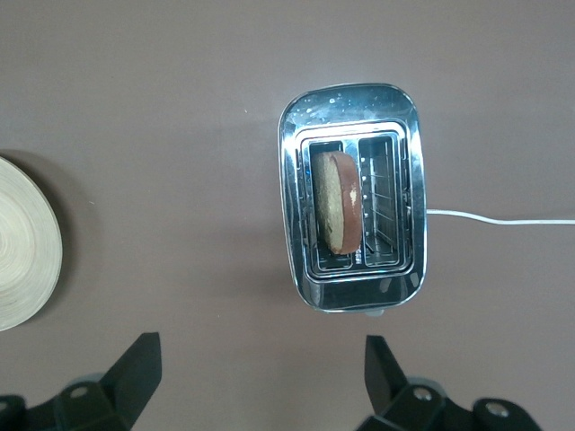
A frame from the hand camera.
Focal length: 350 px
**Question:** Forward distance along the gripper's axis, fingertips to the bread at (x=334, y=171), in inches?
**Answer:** roughly 7.2 in

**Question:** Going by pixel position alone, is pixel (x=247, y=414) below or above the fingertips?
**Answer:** below

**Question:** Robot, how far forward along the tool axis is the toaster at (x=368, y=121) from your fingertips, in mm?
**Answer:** roughly 212 mm

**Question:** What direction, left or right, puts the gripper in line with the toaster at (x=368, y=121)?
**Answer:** right

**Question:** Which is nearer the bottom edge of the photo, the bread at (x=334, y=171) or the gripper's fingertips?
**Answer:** the gripper's fingertips

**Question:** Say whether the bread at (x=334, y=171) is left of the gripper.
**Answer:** no

